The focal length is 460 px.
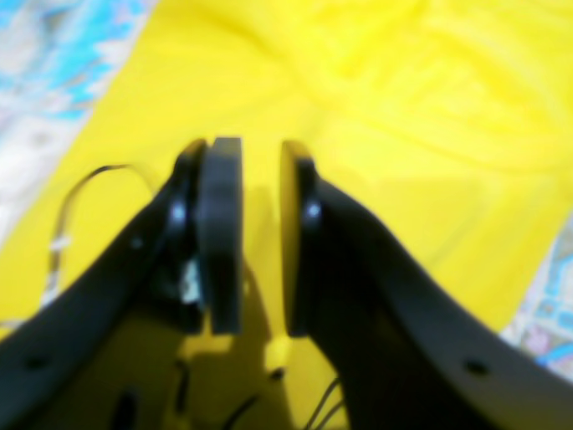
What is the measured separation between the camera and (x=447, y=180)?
23.5 centimetres

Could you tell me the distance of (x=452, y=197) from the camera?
0.770ft

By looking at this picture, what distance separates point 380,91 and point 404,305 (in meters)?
0.18

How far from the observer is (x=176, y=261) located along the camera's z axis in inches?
3.50

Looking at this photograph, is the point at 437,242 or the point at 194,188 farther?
the point at 437,242

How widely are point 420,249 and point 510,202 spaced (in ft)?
0.18

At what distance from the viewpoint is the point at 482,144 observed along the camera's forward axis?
9.46 inches

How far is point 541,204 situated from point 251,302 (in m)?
0.16

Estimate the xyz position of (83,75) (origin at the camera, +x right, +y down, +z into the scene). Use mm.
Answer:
(-97, -66, 210)

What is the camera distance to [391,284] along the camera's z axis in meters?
0.07

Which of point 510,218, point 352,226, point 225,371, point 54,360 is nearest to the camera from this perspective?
point 54,360

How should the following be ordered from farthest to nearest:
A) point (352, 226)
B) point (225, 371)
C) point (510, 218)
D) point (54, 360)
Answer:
point (510, 218) → point (225, 371) → point (352, 226) → point (54, 360)

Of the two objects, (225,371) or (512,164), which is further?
(512,164)

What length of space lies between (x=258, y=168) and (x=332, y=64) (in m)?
0.07

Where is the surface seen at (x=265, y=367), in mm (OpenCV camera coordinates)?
(-9, 65, 198)

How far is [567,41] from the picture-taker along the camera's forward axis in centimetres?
25.5

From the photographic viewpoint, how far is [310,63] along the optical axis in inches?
8.96

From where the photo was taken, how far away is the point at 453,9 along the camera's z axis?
24.4cm

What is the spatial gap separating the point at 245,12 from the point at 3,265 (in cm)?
16.4

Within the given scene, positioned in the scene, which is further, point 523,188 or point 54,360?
point 523,188

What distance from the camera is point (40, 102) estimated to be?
0.674 ft

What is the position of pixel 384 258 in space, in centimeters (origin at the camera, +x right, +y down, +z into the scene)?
(1.6, 0.7, 8.0)
